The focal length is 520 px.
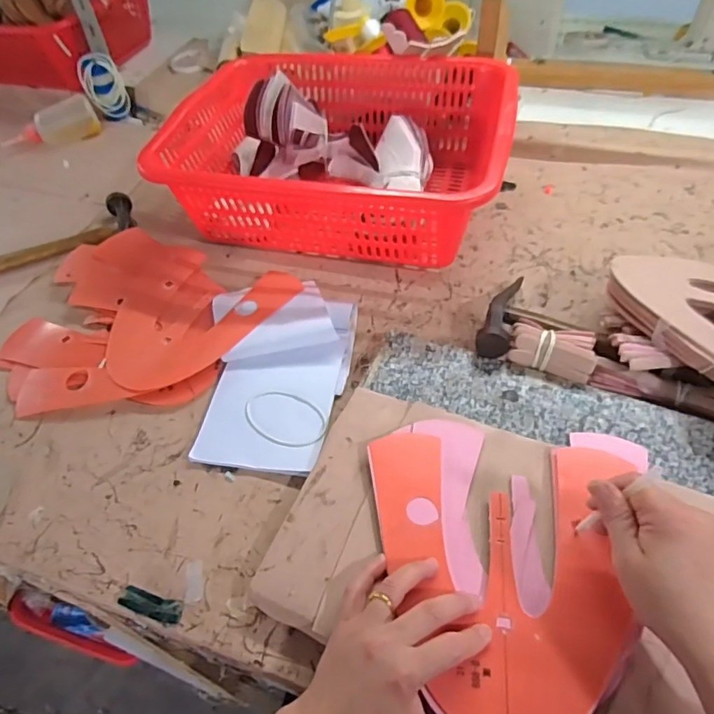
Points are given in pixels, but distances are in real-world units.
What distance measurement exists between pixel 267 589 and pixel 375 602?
9.1 cm

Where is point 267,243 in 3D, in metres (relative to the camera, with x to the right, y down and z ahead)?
(-0.116, -0.148, 0.681)

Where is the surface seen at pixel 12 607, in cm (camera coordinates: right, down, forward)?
(-57.0, 41.4, 86.7)

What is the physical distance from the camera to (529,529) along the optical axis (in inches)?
16.62

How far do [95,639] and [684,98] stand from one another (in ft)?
4.197

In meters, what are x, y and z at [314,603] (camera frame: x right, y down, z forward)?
(-0.032, 0.189, 0.400)

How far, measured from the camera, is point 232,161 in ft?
2.470

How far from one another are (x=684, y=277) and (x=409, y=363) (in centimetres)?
30.7

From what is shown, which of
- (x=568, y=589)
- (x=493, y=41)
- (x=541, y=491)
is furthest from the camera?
(x=493, y=41)

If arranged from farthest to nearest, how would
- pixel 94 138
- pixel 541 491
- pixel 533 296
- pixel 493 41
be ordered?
pixel 94 138
pixel 493 41
pixel 533 296
pixel 541 491

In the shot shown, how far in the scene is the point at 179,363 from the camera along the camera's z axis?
0.565 m

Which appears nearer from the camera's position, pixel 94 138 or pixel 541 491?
pixel 541 491

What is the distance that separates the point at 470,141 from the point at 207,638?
0.693 meters

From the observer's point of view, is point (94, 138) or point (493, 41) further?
point (94, 138)

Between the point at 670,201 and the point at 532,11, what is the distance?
40.7 cm

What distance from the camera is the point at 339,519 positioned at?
0.442 meters

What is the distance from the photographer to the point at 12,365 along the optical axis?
581 mm

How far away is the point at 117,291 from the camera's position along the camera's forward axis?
63.1cm

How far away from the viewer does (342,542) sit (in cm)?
43.0

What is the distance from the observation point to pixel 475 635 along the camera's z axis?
0.366 m

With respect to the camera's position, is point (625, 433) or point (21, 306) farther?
point (21, 306)

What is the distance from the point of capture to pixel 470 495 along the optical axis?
444 millimetres

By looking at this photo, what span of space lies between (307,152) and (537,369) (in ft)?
1.384
